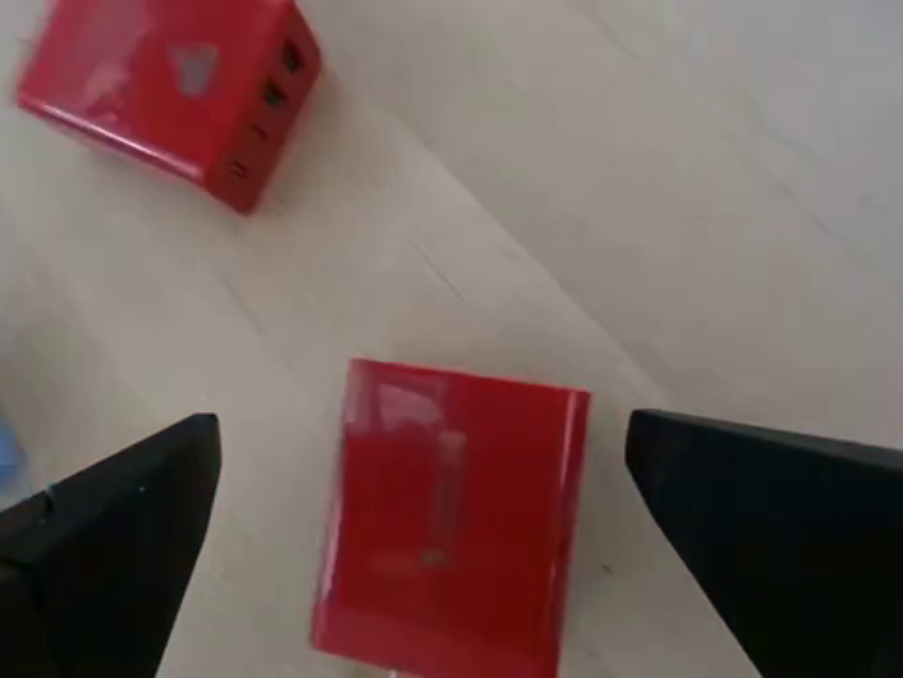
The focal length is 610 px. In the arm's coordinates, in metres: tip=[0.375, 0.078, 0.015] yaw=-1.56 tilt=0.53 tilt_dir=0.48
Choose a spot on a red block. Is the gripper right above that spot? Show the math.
Red block: pixel (454, 515)
Where the gripper would land: (433, 439)
Offset right in the image ~ 0.004 m
Offset up in the image ~ -0.013 m
Image right, in the arm's axes = (cos(yaw), sin(yaw)) = (cos(-1.56), sin(-1.56)) = (0.011, -1.000)
Image up, in the arm's axes = (-sin(yaw), cos(yaw)) = (1.000, 0.011)
Move = offset right * image right + offset up * image up = 0.004 * (0.011, -1.000) + (-0.013) * (1.000, 0.011) = (-0.013, -0.004) m
Goal = tip + move = (0.375, 0.078) + (-0.013, -0.004) = (0.362, 0.074) m
Length of the move = sqrt((-0.013)**2 + (-0.004)**2) = 0.014 m
Lined up (within 0.02 m)? 0.014 < 0.02, so yes
